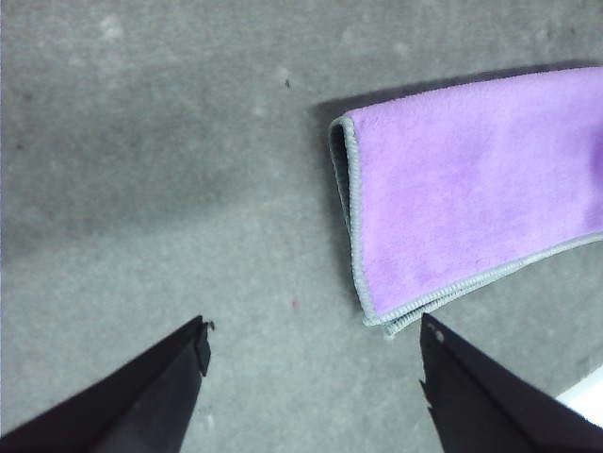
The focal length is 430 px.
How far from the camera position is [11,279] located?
175mm

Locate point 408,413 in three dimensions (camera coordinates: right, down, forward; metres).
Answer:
(0.059, 0.117, 0.268)

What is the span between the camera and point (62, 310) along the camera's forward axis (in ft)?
0.60

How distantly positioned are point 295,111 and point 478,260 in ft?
0.48

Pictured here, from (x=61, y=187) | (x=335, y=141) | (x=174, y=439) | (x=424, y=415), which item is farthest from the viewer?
(x=424, y=415)

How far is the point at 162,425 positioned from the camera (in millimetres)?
94

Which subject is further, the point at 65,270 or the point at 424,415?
the point at 424,415

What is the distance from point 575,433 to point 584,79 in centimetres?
27.7

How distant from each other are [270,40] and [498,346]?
9.62 inches

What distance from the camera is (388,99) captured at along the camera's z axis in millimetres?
242

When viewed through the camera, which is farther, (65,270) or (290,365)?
(290,365)

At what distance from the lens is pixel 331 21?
224 millimetres

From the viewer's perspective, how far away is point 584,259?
32.7 cm

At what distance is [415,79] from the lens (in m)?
0.25

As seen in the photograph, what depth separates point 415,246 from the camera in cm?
24.5

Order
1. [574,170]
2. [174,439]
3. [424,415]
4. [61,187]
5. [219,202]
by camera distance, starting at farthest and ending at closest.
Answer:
[574,170], [424,415], [219,202], [61,187], [174,439]

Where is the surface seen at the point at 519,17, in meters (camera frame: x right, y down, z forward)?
(0.133, -0.134, 0.278)

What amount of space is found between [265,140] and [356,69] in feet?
0.21

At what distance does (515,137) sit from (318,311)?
16.1 centimetres

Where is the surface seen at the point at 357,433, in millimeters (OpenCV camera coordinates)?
(26, 122, 254)

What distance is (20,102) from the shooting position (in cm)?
17.1

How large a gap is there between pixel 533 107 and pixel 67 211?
26.0 cm
